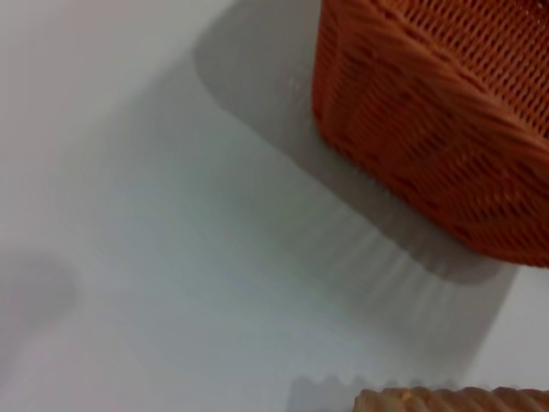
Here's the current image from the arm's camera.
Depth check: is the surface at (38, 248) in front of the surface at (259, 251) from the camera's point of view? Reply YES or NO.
YES

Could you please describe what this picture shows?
A reddish-orange woven basket sits on a pale, smooth surface with soft shadows around it, and part of a tan, ridged object shows at the bottom edge.

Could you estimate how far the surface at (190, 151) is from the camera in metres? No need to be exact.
about 0.25 m

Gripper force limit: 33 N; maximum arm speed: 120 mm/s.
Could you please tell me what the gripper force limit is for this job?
The gripper force limit is 33 N.

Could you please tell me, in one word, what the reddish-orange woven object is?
Basket

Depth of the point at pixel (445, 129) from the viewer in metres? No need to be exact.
about 0.21 m

